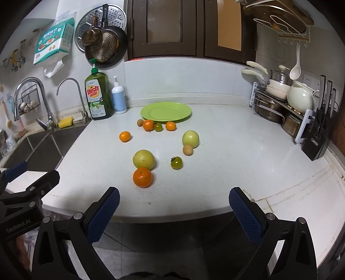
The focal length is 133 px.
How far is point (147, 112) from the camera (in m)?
0.569
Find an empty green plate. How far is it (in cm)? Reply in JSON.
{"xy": [166, 111], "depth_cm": 59.5}
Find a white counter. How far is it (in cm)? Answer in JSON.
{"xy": [226, 155], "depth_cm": 36.1}
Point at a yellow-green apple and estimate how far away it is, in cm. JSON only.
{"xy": [144, 159], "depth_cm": 29.2}
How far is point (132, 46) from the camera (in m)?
0.526
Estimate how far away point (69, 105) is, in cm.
59.4
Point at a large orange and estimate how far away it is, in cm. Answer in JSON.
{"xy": [142, 177], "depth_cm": 26.0}
